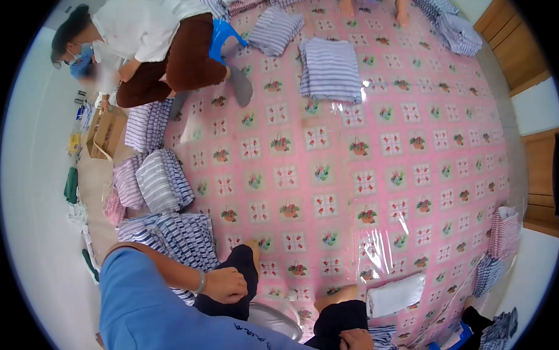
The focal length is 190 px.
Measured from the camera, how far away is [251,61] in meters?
0.85

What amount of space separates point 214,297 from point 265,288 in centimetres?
54.5

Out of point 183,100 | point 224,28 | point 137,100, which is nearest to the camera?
point 137,100

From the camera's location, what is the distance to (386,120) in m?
0.70

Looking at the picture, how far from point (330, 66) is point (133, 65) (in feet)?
2.73

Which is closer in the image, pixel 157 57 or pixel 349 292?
pixel 157 57

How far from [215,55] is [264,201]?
28.31 inches

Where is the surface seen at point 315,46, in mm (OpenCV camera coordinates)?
(157, -577, 681)

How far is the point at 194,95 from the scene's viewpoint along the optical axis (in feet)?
2.98

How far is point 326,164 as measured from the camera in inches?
29.51

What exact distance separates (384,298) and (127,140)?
5.466ft

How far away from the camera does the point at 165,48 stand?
485 mm

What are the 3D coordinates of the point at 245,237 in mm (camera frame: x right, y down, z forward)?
(-162, 293, 835)

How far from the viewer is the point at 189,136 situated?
906 mm

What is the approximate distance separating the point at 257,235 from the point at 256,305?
0.33m

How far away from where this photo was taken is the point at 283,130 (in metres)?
0.80

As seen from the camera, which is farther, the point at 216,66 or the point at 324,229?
the point at 324,229

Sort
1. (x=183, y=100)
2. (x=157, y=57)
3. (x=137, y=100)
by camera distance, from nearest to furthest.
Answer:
(x=157, y=57), (x=137, y=100), (x=183, y=100)

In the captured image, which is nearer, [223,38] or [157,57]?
[157,57]

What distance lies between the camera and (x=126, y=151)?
114.0cm

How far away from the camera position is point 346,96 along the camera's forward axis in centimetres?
71.2

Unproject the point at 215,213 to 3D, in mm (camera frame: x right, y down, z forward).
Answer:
(-317, 189, 868)

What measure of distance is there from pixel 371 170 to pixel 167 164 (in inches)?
38.64
